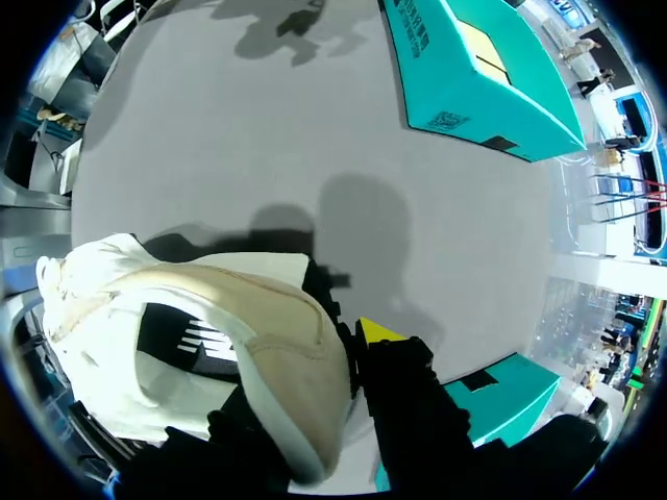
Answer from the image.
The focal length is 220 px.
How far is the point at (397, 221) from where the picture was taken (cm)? Looks like 25.7 cm.
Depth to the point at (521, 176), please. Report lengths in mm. Somewhere near 286 mm.
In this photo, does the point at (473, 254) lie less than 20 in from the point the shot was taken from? Yes.
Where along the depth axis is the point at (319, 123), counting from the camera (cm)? Estimated at 23.8 cm.
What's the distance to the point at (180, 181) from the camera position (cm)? Maybe 21.9 cm.
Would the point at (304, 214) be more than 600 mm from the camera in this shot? No.
